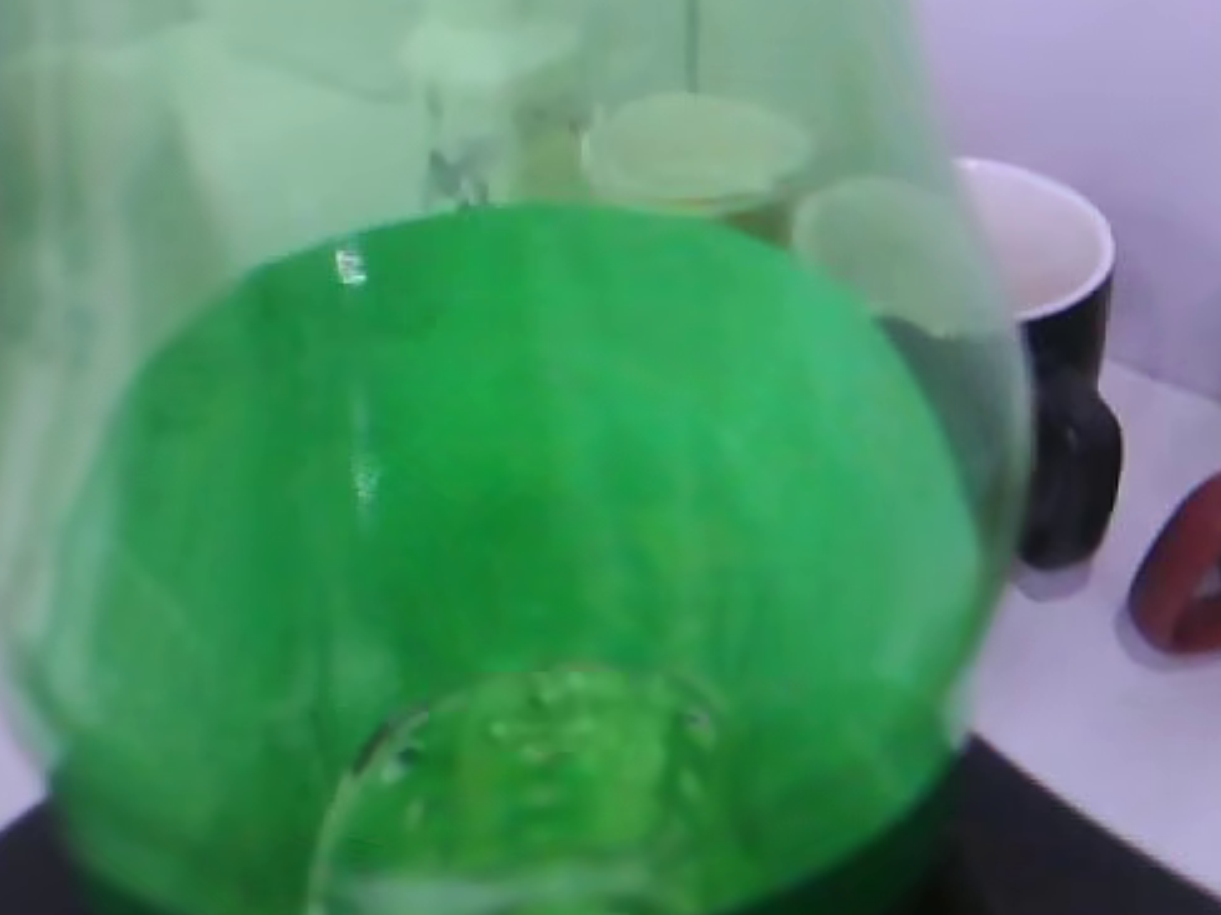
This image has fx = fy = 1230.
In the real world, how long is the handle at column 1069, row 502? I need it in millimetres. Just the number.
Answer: 47
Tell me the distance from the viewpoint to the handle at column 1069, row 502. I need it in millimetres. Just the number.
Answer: 295
